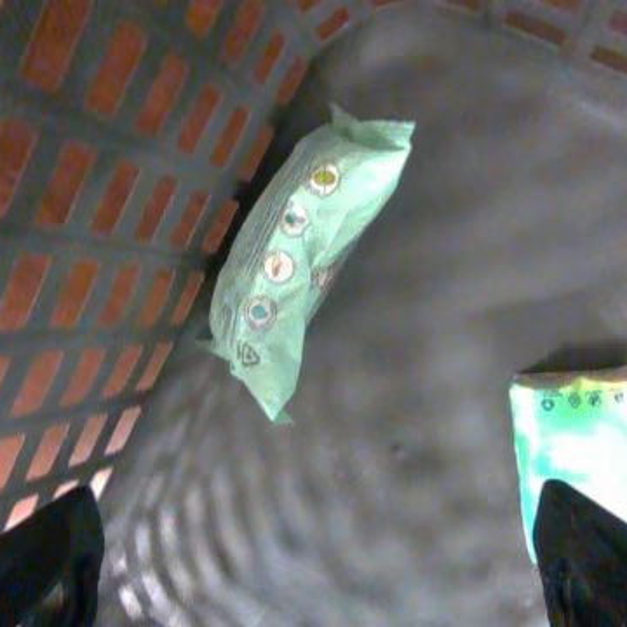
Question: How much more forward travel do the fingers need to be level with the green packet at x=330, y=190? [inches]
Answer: 4.8 in

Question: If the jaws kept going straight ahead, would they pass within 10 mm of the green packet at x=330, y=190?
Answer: No

